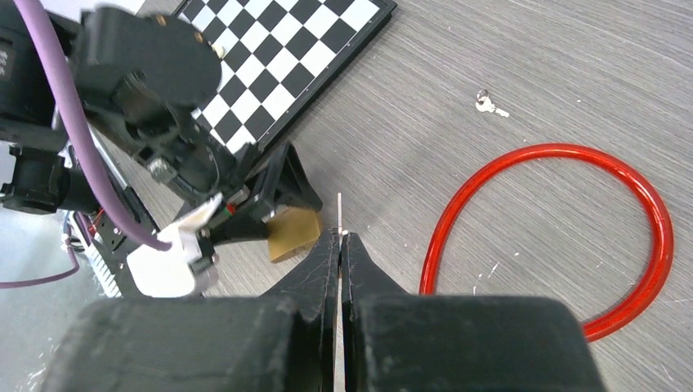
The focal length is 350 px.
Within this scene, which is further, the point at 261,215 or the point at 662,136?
the point at 662,136

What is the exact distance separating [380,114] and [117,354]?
0.389 meters

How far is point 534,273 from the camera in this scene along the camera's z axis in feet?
1.025

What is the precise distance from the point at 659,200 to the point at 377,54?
307mm

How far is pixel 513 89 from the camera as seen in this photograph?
1.147 ft

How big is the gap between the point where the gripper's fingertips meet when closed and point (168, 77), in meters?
0.142

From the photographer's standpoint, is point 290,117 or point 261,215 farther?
point 290,117

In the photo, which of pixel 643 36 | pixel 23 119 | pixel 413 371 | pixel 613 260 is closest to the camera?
pixel 413 371

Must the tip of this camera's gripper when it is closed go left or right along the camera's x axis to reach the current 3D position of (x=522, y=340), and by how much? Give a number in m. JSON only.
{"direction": "right", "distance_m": 0.019}

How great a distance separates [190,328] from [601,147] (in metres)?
0.371

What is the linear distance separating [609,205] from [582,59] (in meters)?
0.141

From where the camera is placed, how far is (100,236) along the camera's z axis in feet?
1.782

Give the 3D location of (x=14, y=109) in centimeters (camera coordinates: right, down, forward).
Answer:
(-19.6, -5.1, 20.5)

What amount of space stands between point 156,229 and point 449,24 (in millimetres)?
469

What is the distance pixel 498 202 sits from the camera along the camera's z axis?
0.335 m

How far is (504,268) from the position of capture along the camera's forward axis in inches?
12.72

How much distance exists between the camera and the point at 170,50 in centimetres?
20.3

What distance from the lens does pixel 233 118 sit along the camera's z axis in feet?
1.510

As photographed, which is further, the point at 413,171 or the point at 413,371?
the point at 413,171

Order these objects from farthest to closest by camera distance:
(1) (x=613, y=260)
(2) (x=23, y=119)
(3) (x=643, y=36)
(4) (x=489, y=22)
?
(4) (x=489, y=22) → (3) (x=643, y=36) → (1) (x=613, y=260) → (2) (x=23, y=119)

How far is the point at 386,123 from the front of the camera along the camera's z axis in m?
0.396

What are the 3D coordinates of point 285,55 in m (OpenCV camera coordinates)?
(-0.080, -0.180, 0.445)

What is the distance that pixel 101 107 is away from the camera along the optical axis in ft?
0.729

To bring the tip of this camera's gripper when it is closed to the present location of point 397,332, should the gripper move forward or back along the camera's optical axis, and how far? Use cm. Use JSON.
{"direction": "back", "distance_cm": 11.7}

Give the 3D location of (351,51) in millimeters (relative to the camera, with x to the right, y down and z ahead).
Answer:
(4, -169, 408)

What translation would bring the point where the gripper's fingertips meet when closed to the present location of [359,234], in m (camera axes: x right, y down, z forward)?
(0.015, 0.024, 0.234)

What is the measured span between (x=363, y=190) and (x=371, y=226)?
41 millimetres
